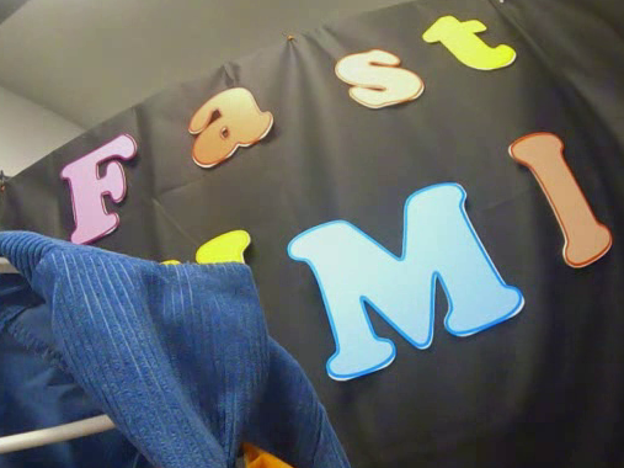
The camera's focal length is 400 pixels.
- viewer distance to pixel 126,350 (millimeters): 106
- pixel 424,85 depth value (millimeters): 850
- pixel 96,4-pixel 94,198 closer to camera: pixel 94,198
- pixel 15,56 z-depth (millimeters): 1651
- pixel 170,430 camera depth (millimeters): 98
